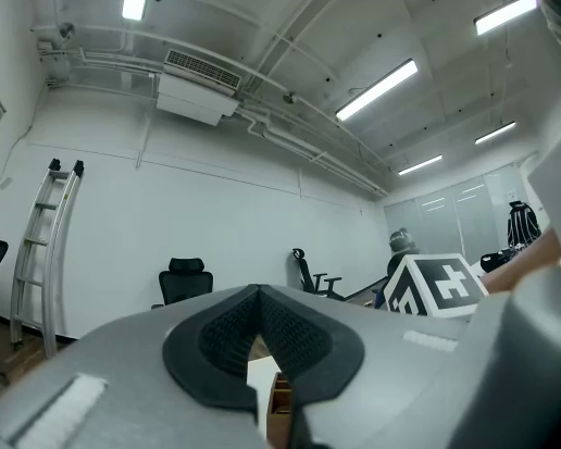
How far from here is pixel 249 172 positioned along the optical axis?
10.963m

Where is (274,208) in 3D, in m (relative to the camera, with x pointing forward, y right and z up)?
(11.705, -0.415, 1.168)

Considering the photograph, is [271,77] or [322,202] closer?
[271,77]

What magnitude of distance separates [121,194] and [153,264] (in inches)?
152.59

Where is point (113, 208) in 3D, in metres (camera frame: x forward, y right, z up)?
(5.451, -7.796, 0.608)

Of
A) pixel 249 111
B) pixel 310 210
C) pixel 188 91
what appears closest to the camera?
pixel 188 91

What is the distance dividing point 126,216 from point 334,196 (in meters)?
17.438

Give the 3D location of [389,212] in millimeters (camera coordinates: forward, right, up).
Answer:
(23129, 16721, 1566)

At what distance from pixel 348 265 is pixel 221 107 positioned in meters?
17.055

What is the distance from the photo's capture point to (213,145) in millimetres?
9530

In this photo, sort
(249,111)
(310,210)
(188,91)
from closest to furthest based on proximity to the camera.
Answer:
(188,91)
(249,111)
(310,210)

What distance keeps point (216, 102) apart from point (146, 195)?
631.8cm

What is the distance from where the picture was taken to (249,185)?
10.741 m

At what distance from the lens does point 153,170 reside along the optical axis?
6957 millimetres

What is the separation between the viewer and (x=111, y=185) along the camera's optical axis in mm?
5462

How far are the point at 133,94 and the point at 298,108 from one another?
12108mm

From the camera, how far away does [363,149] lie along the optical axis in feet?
59.252

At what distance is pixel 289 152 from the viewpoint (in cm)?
1424.4

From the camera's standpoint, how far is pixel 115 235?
5.392 meters

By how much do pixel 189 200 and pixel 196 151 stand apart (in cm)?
331.6

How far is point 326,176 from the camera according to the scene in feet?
56.318

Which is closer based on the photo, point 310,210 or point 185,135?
point 185,135

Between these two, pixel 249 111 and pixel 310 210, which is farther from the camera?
pixel 310 210
